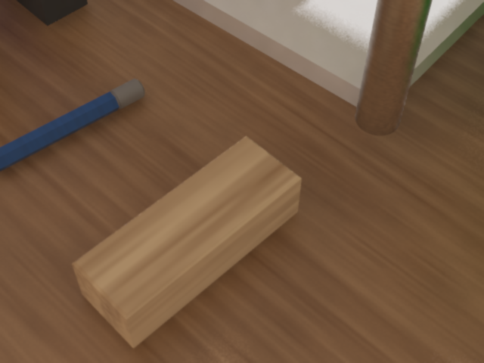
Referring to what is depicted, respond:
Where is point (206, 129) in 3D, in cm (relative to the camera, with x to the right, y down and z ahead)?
(-1.4, -2.1, 29.3)

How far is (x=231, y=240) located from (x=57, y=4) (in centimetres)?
15.4

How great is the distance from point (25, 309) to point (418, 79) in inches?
7.27

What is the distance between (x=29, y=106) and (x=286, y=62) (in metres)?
0.110

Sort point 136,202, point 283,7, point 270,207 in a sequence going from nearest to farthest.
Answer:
1. point 270,207
2. point 136,202
3. point 283,7

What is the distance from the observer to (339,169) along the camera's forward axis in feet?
0.921

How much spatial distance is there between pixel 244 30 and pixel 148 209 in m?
0.114

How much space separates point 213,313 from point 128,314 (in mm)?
35

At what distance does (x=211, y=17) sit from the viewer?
330mm

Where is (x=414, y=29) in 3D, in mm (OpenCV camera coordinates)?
(59, -52, 249)

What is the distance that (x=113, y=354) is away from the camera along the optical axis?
0.233 m

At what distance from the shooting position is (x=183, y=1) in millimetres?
337

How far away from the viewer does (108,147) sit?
0.287 m

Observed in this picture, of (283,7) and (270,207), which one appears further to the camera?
(283,7)

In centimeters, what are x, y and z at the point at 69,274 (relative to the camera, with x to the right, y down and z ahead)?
(-5.9, 3.2, 25.1)

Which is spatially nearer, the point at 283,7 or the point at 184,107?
the point at 184,107

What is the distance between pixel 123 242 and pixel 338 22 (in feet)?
0.482

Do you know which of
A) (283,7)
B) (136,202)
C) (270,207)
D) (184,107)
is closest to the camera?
(270,207)

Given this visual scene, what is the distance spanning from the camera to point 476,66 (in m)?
0.317

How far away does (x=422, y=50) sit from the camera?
0.308 meters

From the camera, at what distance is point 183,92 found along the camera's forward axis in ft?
1.002

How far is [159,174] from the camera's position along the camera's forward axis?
27.8cm
